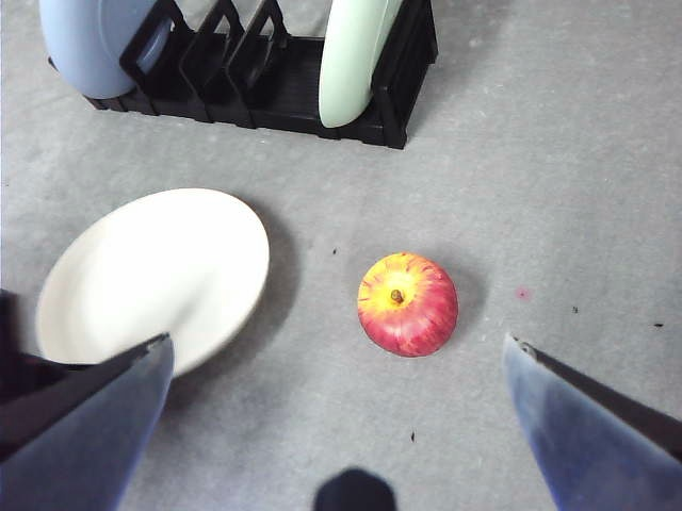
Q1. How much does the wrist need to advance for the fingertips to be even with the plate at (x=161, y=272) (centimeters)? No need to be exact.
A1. Around 31 cm

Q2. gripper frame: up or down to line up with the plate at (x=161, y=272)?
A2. Down

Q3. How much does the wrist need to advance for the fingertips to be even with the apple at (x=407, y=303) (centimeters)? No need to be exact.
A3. Around 17 cm

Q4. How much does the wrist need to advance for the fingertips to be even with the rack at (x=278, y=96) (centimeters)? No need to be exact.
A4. Around 42 cm

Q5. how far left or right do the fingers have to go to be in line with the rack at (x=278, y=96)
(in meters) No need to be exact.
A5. Left: 0.07 m

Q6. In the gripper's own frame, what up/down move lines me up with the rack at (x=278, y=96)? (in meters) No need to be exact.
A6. Up: 0.04 m

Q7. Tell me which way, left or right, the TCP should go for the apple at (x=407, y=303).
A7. Right

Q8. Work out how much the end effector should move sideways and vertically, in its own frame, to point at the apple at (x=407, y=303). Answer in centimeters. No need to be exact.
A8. Right: 4 cm, down: 8 cm

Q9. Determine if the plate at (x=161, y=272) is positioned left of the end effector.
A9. Yes

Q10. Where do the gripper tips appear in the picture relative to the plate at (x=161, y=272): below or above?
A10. Below

